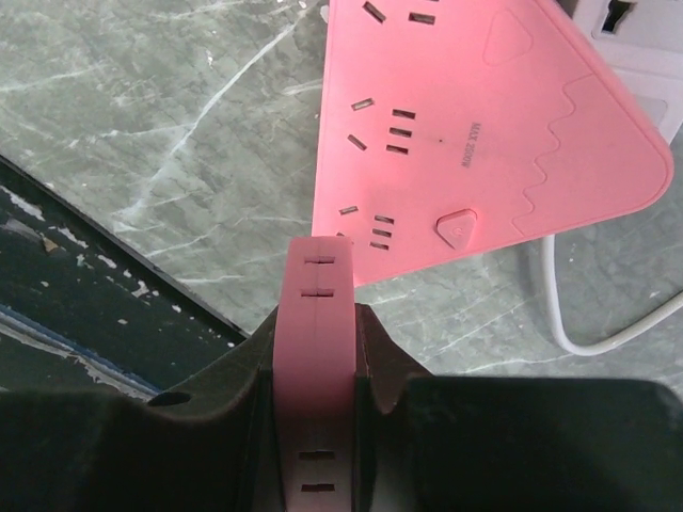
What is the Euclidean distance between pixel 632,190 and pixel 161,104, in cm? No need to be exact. 17 cm.
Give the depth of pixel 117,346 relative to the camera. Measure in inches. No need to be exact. 10 in.
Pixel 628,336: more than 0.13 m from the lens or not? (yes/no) Yes.
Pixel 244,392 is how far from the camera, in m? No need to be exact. 0.08 m.
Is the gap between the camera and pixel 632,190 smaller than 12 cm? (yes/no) No.
